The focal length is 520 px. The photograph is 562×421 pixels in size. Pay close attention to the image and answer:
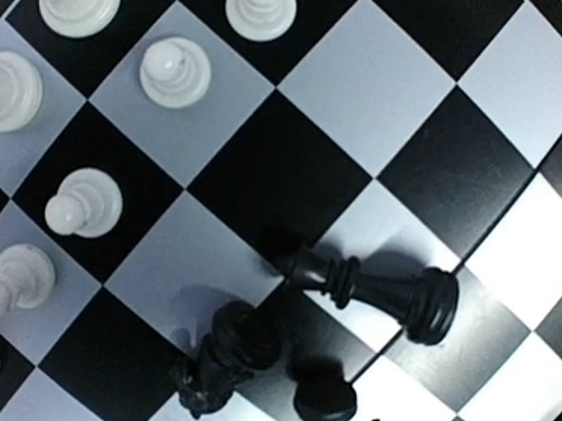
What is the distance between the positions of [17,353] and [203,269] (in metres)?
0.06

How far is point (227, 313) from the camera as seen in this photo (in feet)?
0.37

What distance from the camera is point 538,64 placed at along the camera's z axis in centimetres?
12.1

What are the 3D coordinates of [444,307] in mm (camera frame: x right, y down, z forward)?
(36, 22, 110)

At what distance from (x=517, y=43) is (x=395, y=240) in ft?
0.20

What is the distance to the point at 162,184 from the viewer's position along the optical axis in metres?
0.12

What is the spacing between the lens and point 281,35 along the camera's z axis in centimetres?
11.6

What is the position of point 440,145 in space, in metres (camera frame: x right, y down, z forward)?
(0.039, -0.016, 0.122)

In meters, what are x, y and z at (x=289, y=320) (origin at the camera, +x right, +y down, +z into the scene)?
(0.002, 0.027, 0.126)

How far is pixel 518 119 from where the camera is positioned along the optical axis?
0.12 metres

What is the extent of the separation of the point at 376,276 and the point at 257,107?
0.05m

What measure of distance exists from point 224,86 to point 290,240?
0.04 meters

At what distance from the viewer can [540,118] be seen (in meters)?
0.12

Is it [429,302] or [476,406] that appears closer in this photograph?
[429,302]

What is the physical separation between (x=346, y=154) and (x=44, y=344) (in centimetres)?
9.1

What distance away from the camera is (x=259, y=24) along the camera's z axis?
4.25 inches

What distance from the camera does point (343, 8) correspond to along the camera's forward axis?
11.6 cm

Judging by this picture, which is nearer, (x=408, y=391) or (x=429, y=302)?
(x=429, y=302)

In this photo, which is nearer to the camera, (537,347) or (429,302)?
(429,302)

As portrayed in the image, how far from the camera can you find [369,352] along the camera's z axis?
0.422ft

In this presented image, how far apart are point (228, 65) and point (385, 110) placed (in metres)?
0.04
